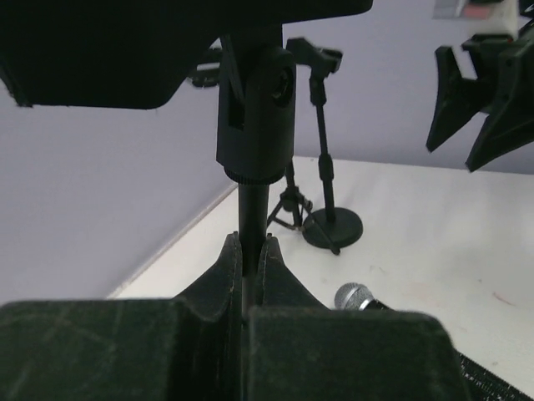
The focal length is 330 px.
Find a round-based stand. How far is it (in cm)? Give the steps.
Position in the image: (345, 230)
Edge pixels: (303, 229), (362, 226)
Size in pixels = √((362 - 303)² + (229 - 226)²) = 59 px
Real size ≈ 10.5 cm
Distance from the camera = focal length × real size / size in pixels = 330 × 10.5 / 59 = 58.7 cm
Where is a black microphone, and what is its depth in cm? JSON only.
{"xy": [486, 386], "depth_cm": 31.0}
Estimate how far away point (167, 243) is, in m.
0.661
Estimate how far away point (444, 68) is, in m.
0.381
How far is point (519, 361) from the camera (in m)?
0.356
